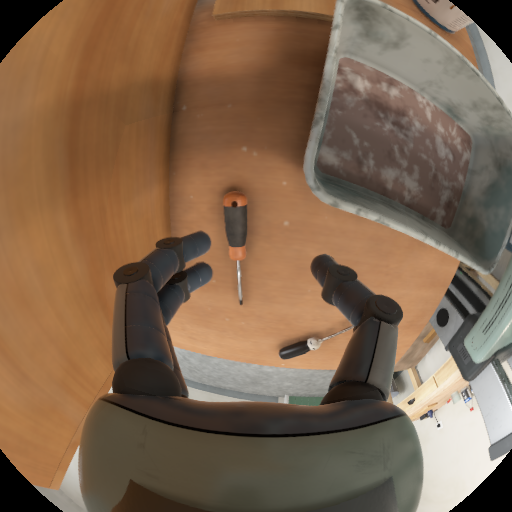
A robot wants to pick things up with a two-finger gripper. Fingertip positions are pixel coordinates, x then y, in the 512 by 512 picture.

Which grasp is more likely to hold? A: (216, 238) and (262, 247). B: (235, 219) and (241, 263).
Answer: A

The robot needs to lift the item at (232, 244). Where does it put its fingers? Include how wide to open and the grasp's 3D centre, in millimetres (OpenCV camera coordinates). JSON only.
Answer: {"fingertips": [[221, 224], [255, 226]], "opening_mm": 51, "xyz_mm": [-26, -45, 278]}

